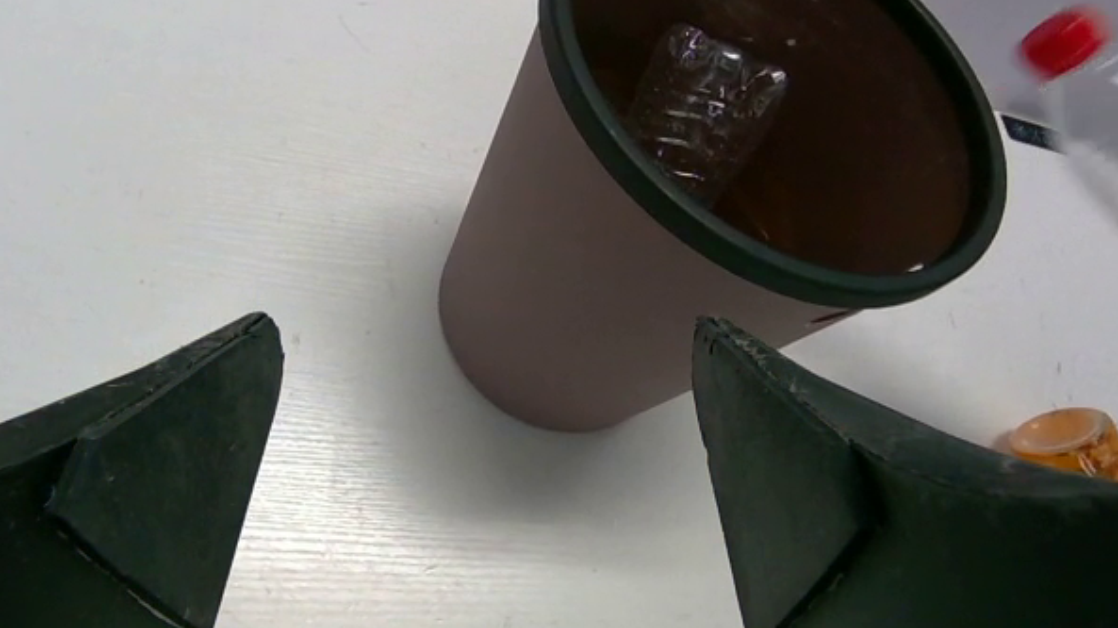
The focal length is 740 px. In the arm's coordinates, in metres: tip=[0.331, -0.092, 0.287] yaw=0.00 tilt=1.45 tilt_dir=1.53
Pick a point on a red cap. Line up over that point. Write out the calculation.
Red cap: pixel (1062, 44)
Spot straight below the gripper: (313, 556)
Offset right in the picture ≈ 0.273 m
Offset up in the picture ≈ 0.192 m
Picture right, in the arm's axes = (cos(yaw), sin(yaw)) = (cos(0.00), sin(0.00)) = (1.000, 0.000)
Picture up, in the arm's axes = (-sin(yaw), cos(yaw)) = (0.000, 1.000)
Move = offset right × picture right + offset up × picture up = 0.273 × (1.000, 0.000) + 0.192 × (0.000, 1.000) = (0.273, 0.192) m
Target = tip + move = (0.331, -0.092) + (0.273, 0.192) = (0.604, 0.100) m
Distance to move = √(0.273² + 0.192²) = 0.334 m
Lined up before the move (within 0.02 m)? 0.334 ≥ 0.02, so no
